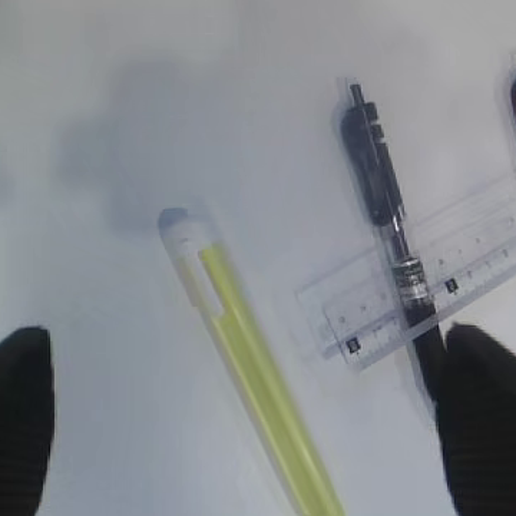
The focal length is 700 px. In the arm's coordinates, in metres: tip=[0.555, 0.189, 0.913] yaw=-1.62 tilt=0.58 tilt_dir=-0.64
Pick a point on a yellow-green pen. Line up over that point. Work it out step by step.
Yellow-green pen: pixel (252, 383)
Spot straight below the gripper: (110, 318)
Offset right in the image ≈ 0.052 m
Offset up in the image ≈ -0.024 m
Image right, in the arm's axes = (cos(yaw), sin(yaw)) = (cos(-1.62), sin(-1.62)) = (-0.049, -0.999)
Image up, in the arm's axes = (-sin(yaw), cos(yaw)) = (0.999, -0.049)
Move = offset right × image right + offset up × image up = 0.052 × (-0.049, -0.999) + (-0.024) × (0.999, -0.049) = (-0.027, -0.051) m
New position = tip + move = (0.555, 0.189) + (-0.027, -0.051) = (0.528, 0.138) m
Length of the move = √((-0.027)² + (-0.051)²) = 0.058 m
Already lined up (within 0.02 m)? 0.058 ≥ 0.02, so no
